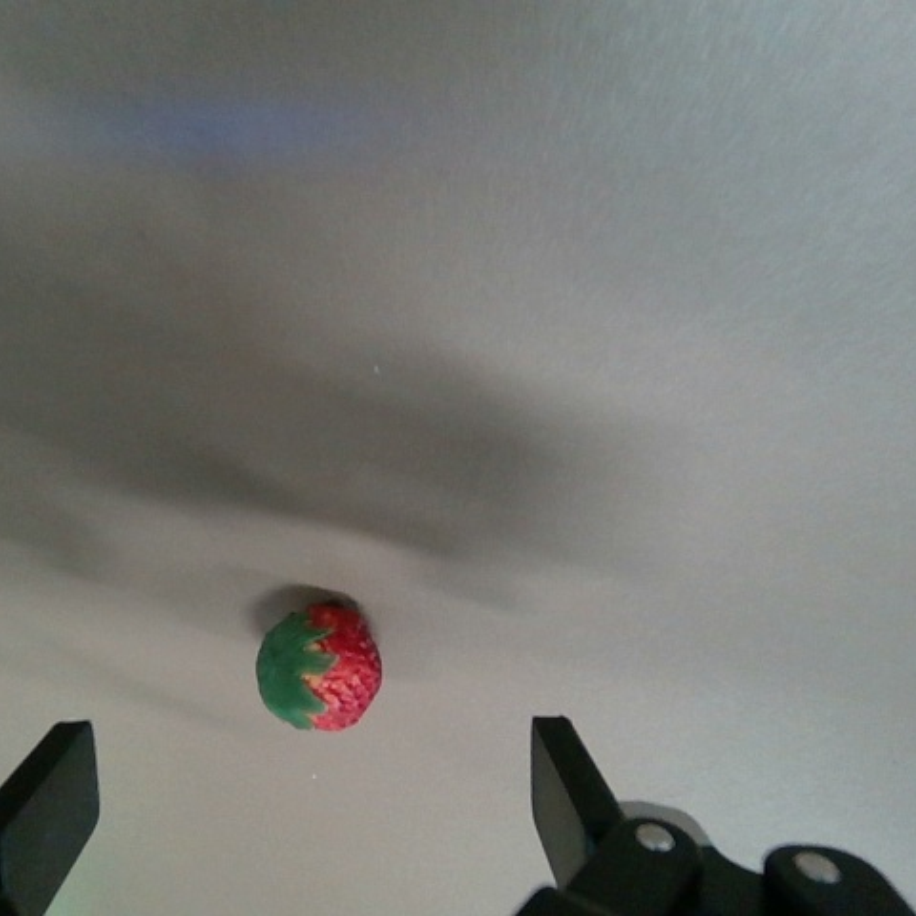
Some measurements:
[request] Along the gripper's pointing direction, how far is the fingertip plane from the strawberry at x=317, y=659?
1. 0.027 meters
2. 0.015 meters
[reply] 1
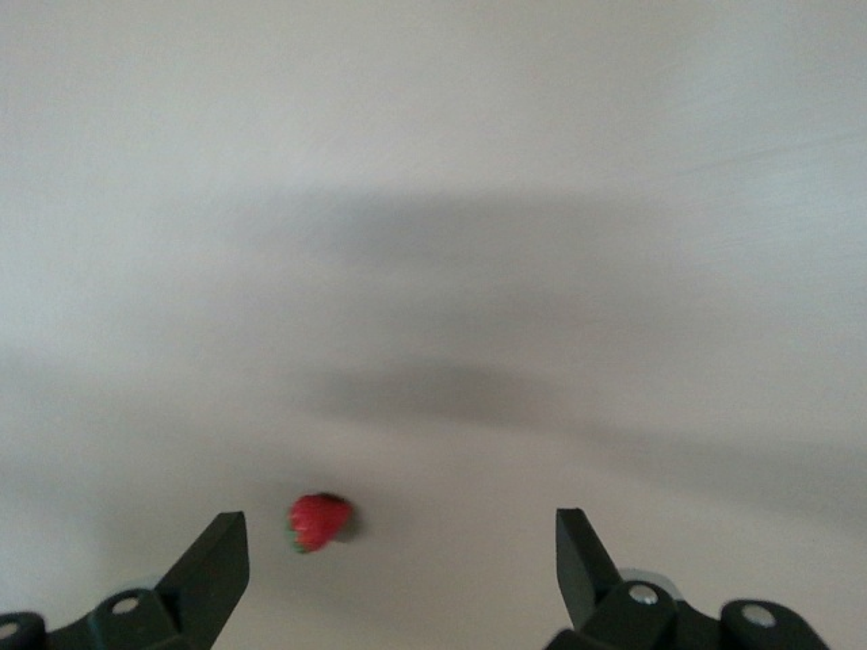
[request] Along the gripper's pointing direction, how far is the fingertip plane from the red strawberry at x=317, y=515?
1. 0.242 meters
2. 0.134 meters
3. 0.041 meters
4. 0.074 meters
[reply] 2
